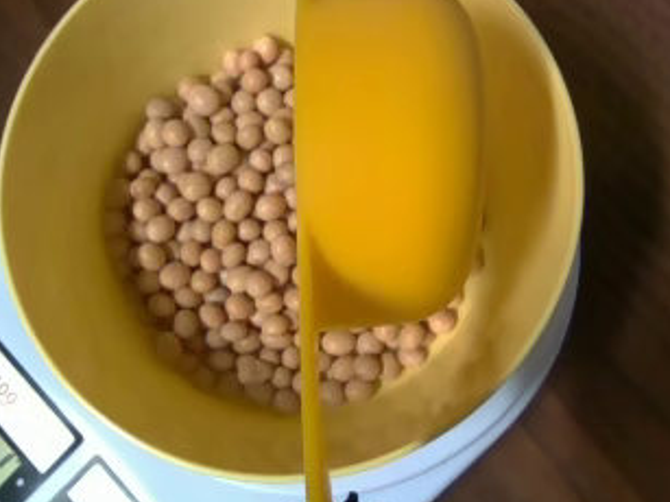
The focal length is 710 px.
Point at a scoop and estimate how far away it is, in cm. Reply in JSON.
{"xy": [389, 166], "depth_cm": 10.5}
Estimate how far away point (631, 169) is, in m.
0.218
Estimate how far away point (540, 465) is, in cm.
21.1
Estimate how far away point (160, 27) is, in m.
0.161
